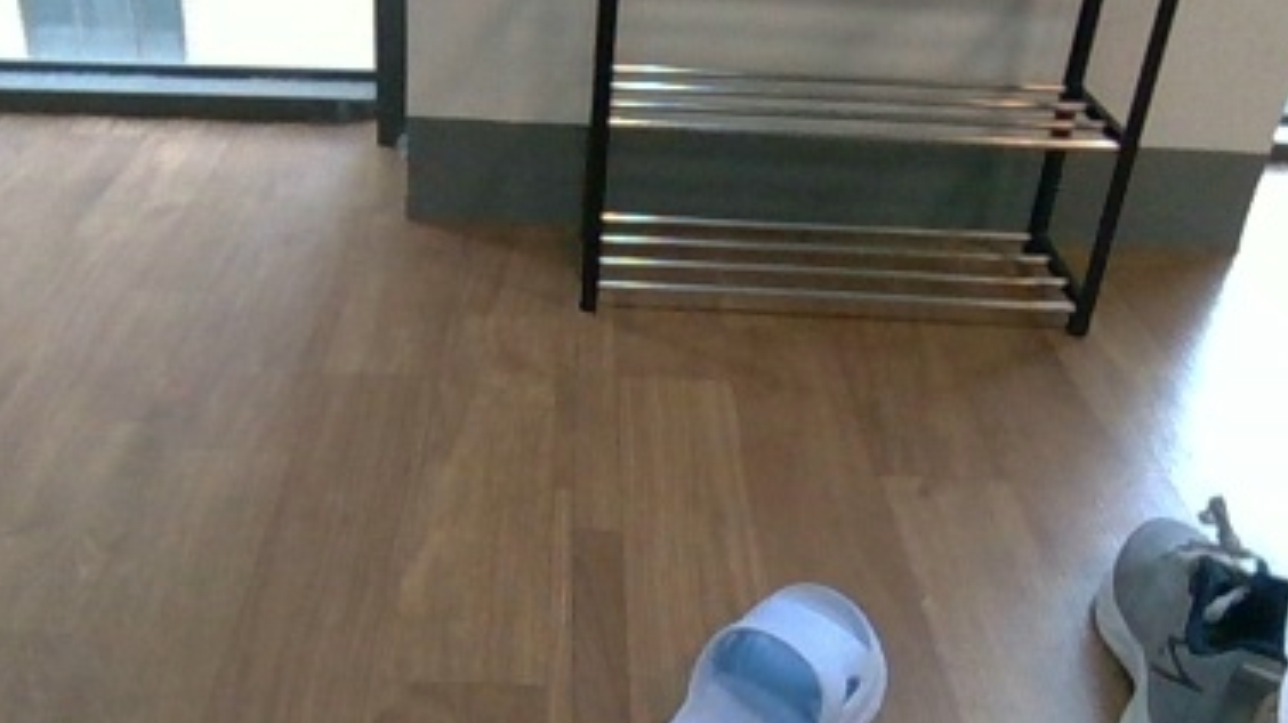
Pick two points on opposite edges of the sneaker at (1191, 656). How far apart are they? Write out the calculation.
Actual size ≈ 9.5 cm
Endpoints: (1126, 666), (1282, 643)
Size in pixels = √((1282 - 1126)² + (666 - 643)²) = 158 px
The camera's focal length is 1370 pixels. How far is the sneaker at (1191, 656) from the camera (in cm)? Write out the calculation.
Depth = focal length · actual size / size in pixels = 1370 · 9.5 / 158 = 82.4 cm
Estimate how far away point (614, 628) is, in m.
0.91
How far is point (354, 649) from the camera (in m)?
0.90
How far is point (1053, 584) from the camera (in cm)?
95.1
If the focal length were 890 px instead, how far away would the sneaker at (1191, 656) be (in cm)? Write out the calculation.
Depth = focal length · actual size / size in pixels = 890 · 9.5 / 158 = 53.5 cm
